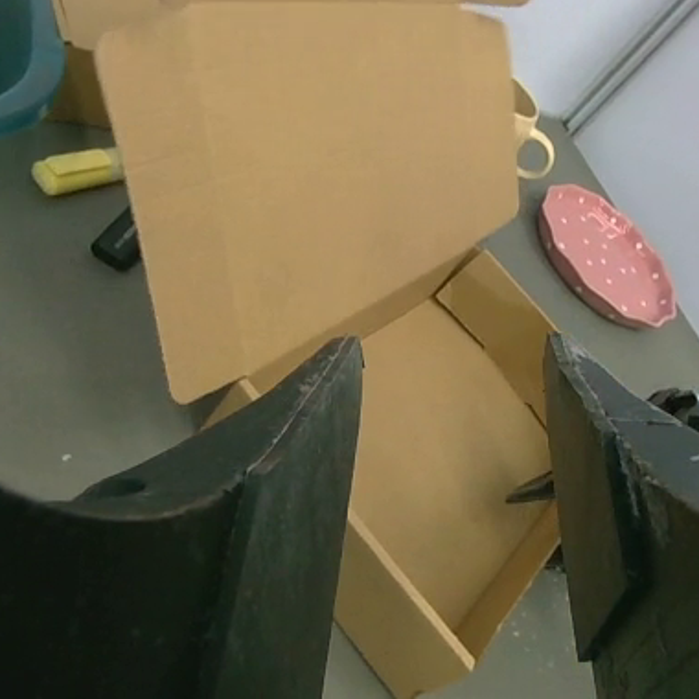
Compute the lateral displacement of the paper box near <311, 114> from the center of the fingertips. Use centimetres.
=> left: 7.7
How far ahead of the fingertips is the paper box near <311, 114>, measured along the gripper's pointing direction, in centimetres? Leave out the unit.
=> 23.5
